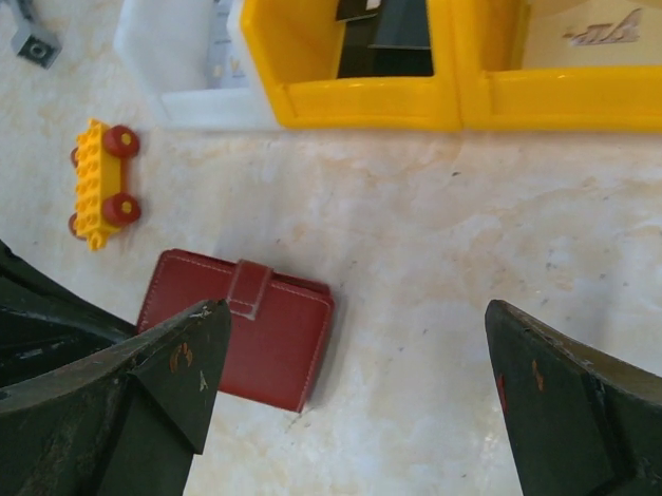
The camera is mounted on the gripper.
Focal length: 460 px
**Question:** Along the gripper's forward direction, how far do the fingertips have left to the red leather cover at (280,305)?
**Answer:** 6.3 centimeters.

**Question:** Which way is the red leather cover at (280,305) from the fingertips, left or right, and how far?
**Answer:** 4.5 centimeters to the left.

